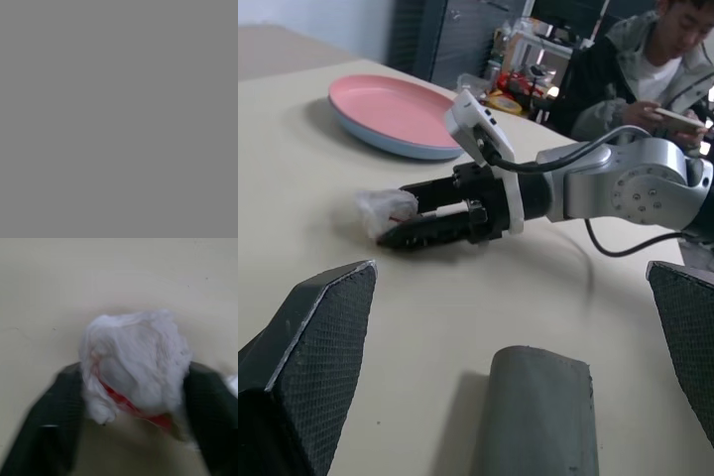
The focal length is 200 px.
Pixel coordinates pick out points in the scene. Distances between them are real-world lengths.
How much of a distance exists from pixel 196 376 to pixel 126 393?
27 mm

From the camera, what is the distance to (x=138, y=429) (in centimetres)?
9.6

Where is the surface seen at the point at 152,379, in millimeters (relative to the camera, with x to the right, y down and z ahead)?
(13, 8, 73)

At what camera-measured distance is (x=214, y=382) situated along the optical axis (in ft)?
0.233

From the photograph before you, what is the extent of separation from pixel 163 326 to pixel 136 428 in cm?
5.1

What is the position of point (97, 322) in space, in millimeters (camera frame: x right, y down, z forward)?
(-9, -16, 88)

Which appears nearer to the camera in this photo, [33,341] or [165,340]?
[165,340]

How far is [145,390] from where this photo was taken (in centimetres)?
7.3

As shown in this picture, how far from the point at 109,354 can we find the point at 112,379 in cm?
1.0

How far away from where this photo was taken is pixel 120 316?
0.091 metres

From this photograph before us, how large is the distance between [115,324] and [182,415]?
0.046 metres

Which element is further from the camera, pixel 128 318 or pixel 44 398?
pixel 128 318

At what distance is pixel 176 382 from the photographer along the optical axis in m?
0.075

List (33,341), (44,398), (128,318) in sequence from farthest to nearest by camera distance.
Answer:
(33,341)
(128,318)
(44,398)

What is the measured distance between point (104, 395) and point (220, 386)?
43mm

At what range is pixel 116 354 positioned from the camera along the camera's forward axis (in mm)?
77

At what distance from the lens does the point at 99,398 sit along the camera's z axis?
3.18 inches

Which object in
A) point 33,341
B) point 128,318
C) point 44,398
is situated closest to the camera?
point 44,398

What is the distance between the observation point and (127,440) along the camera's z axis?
93 millimetres

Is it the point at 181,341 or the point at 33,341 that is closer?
the point at 181,341

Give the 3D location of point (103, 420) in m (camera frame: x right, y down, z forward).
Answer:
(-0.006, 0.026, 0.081)

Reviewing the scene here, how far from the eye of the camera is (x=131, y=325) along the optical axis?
0.084 meters
